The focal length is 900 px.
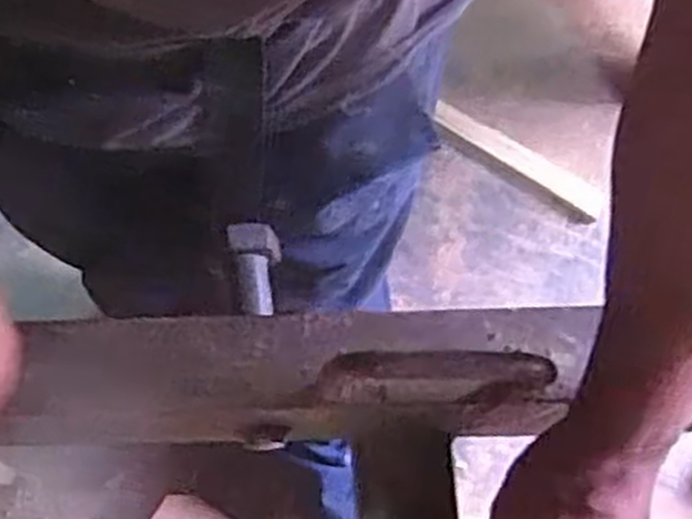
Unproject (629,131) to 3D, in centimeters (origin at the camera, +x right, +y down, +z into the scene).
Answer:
(12.0, -5.5, 40.9)

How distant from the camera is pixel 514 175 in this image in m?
1.432

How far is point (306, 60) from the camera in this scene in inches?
18.93

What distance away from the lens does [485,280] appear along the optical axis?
1363 millimetres

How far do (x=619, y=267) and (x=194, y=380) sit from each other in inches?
8.72

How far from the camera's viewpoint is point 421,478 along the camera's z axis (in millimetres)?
562

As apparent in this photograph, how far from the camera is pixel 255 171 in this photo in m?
0.544

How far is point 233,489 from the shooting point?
3.900ft

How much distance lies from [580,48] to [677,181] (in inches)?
48.49

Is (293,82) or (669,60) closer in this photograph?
(669,60)

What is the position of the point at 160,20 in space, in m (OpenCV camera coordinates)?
(-0.069, -0.088, 0.329)

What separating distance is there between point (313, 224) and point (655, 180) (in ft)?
0.839

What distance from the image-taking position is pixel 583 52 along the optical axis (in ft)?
5.150

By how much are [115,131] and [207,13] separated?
155 millimetres

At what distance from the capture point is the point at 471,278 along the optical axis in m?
1.364

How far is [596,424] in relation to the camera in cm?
44.0

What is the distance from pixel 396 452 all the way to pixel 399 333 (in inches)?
4.50

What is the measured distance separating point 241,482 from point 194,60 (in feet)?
2.807

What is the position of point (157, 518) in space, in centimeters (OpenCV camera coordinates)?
(-24.3, 33.1, 112.6)
